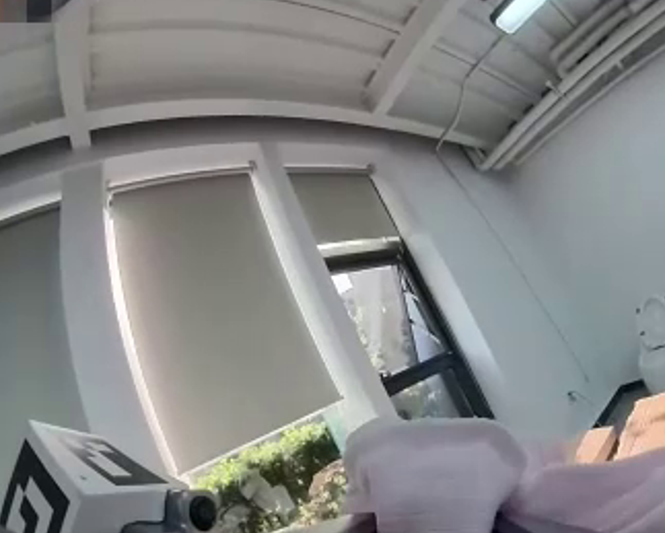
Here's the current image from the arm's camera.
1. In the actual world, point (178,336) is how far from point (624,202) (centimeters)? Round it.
313 centimeters
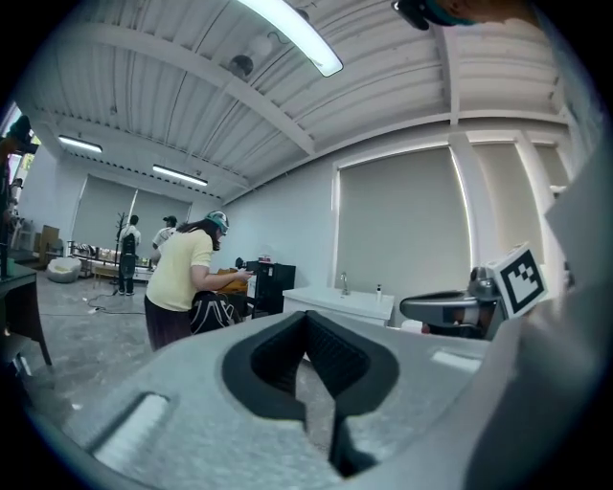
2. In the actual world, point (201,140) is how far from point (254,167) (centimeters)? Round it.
114 centimeters
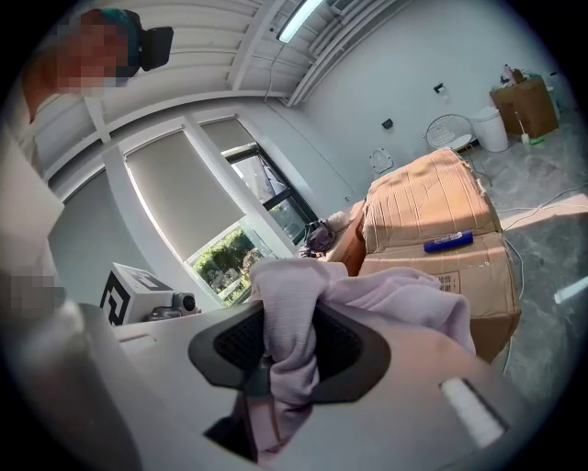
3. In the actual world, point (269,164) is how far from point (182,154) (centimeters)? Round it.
116 centimeters
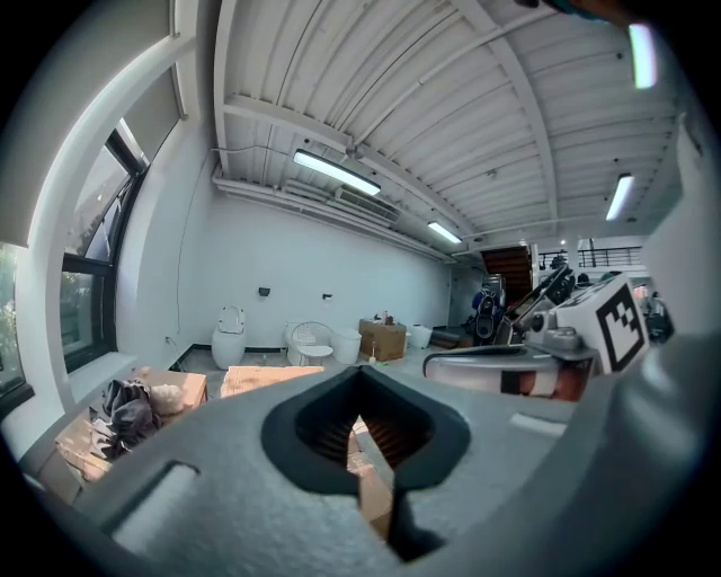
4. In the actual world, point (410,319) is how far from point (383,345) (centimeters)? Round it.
174 centimeters
